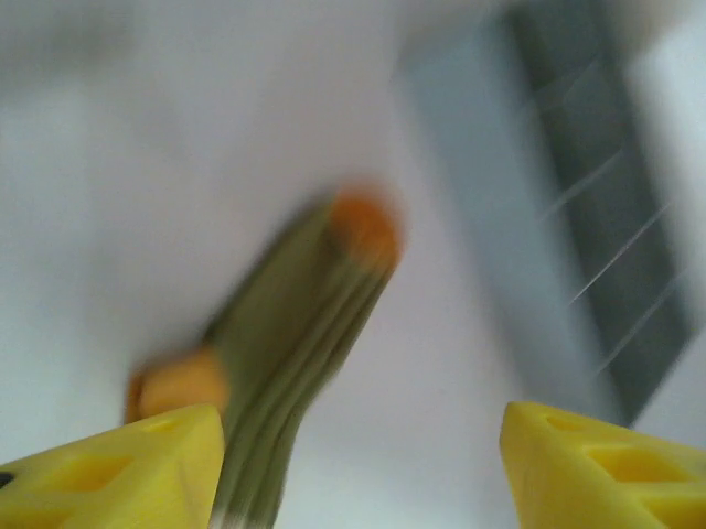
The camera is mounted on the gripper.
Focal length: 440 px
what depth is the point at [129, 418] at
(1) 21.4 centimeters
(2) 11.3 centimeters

1

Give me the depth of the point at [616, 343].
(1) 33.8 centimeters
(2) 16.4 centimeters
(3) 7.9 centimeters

1

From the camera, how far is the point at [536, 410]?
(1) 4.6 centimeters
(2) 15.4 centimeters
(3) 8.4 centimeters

3

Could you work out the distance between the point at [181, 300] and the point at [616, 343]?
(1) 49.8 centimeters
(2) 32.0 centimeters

2

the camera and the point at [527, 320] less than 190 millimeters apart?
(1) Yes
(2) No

2

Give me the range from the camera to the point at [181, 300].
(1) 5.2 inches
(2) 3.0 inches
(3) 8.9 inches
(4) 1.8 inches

3

